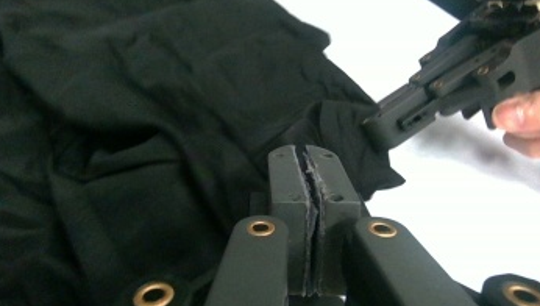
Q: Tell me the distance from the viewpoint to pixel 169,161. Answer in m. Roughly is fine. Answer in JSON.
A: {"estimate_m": 0.17}
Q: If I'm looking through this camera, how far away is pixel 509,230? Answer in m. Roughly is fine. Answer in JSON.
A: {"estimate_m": 0.22}
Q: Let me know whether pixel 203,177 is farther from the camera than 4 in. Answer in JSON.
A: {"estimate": true}
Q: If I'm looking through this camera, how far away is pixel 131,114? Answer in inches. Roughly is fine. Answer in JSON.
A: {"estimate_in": 7}
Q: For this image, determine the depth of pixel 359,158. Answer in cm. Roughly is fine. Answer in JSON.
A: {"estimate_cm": 21}
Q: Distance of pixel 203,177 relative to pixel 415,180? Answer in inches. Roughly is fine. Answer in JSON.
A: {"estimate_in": 6}
